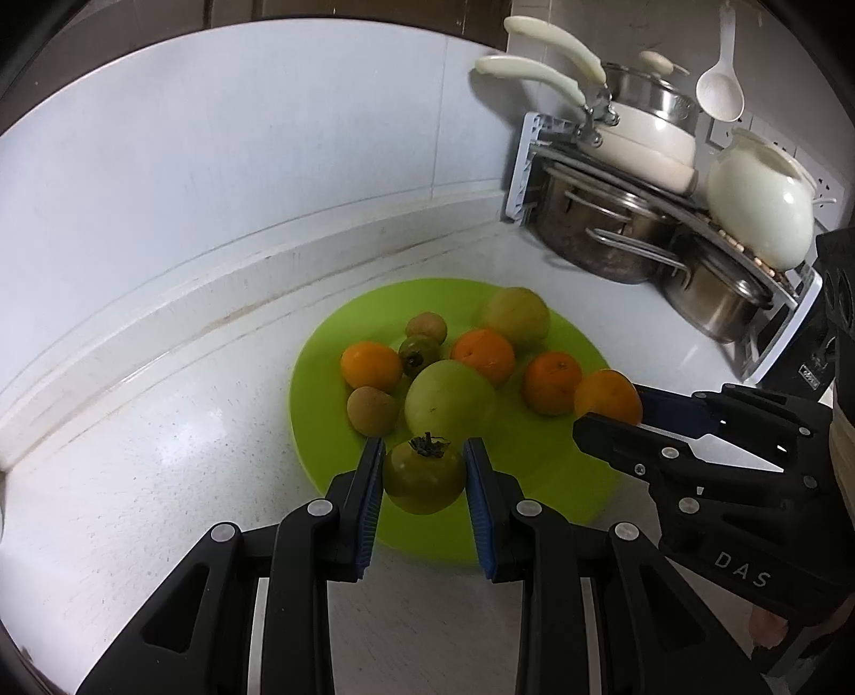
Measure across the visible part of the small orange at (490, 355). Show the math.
Actual span ≈ 4.0 cm
Endpoints: (460, 336), (513, 370)
Apparent span = √((513 - 460)² + (370 - 336)²) = 63 px
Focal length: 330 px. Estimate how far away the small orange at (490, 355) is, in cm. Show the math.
Distance from the camera = focal length · actual span / apparent span = 330 · 4.0 / 63 = 21.0 cm
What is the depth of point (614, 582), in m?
0.05
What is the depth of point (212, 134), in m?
0.16
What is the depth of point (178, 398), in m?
0.19
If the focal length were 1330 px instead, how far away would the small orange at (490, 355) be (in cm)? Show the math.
Distance from the camera = focal length · actual span / apparent span = 1330 · 4.0 / 63 = 84.4 cm
